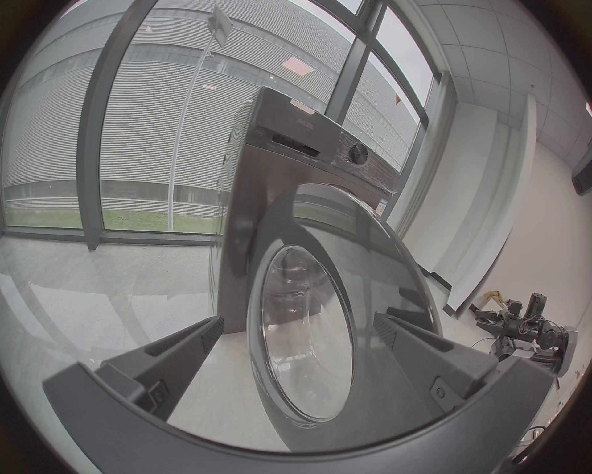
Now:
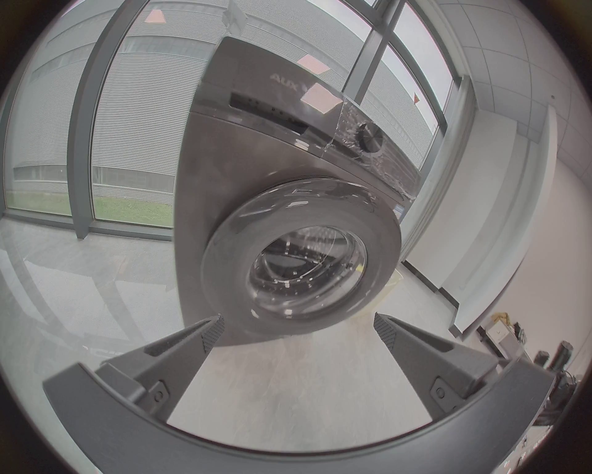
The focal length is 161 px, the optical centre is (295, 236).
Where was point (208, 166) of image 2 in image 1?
[256, 181]
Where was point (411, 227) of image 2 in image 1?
[400, 217]
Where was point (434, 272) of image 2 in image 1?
[425, 257]
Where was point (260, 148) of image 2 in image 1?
[289, 168]
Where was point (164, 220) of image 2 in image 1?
[173, 226]
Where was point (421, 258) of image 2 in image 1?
[412, 245]
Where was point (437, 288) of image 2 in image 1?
[430, 273]
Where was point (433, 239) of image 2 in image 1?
[422, 226]
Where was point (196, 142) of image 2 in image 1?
[248, 164]
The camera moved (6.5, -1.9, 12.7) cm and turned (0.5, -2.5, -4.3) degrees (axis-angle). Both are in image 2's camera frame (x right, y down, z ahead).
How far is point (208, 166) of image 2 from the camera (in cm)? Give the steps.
In image 1: (256, 181)
Lens distortion: too large to triangulate
Depth by eye ~ 20.4 cm
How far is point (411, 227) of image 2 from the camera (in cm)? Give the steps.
In image 1: (400, 217)
Lens distortion: too large to triangulate
Depth by eye ~ 167.0 cm
